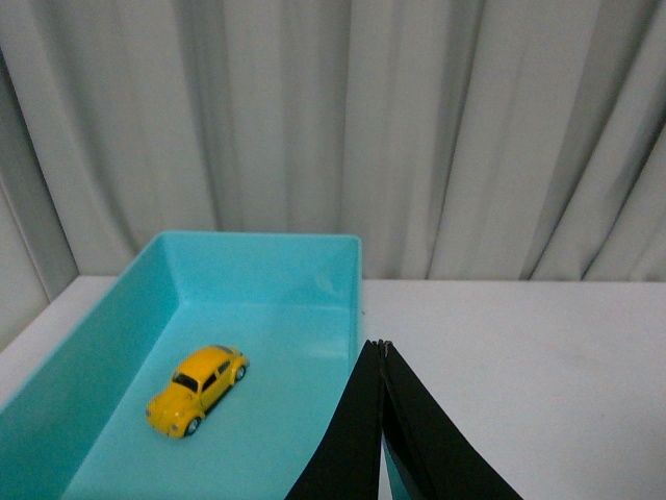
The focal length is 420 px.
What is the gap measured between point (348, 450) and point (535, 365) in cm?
45.9

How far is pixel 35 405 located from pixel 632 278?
27.88 inches

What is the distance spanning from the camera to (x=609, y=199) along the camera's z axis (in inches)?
20.32

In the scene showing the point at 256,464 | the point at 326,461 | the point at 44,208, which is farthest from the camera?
the point at 44,208

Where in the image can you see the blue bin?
(259, 245)

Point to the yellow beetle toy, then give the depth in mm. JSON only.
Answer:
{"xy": [197, 388], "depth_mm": 371}

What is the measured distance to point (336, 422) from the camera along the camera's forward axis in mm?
72

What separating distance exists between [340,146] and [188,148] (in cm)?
17.6

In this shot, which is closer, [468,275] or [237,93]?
[237,93]

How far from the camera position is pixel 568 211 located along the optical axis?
1.715 ft

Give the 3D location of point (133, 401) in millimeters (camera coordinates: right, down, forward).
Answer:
(-194, 142, 402)

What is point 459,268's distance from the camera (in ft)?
1.908

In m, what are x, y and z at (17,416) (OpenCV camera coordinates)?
(-0.218, 0.110, 0.284)

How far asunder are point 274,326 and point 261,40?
1.027 feet

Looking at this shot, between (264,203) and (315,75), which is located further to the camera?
(264,203)

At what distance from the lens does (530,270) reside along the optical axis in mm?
590

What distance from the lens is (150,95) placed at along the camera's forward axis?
17.59 inches

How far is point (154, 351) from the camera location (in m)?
0.461

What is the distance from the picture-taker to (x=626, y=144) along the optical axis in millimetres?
471
